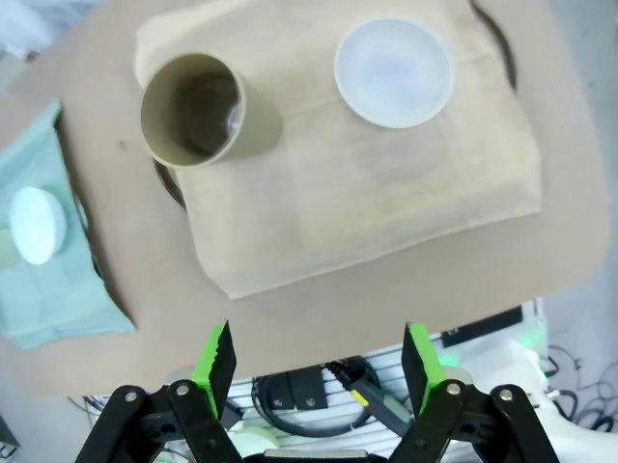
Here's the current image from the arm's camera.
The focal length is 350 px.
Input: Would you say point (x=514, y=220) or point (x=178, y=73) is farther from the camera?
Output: point (x=514, y=220)
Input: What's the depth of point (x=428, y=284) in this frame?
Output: about 40.3 cm
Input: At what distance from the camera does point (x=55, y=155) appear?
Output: about 41.0 cm
